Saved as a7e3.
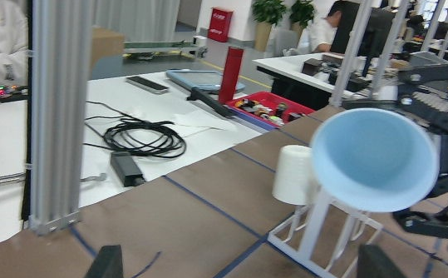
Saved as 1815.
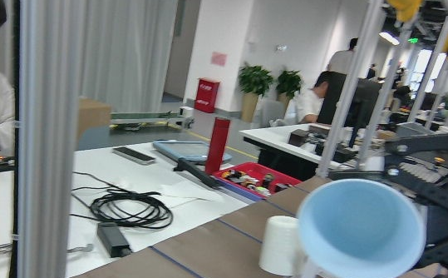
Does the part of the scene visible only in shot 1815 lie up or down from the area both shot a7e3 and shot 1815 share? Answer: up
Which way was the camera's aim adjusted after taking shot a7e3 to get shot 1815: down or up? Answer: up
